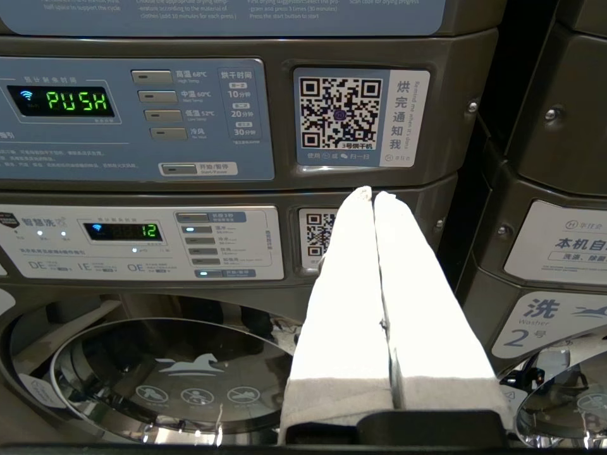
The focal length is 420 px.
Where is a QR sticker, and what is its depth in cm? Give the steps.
Location: (338, 100)
Opposite edges: (300, 112), (379, 114)
Size in pixels = √((379 - 300)² + (114 - 112)²) = 79 px
Physical size ≈ 6.1 cm
Depth = focal length · physical size / size in pixels = 420 · 6.1 / 79 = 32.4 cm
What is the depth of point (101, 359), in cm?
61.7
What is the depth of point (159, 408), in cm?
71.2
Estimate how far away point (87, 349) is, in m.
0.60
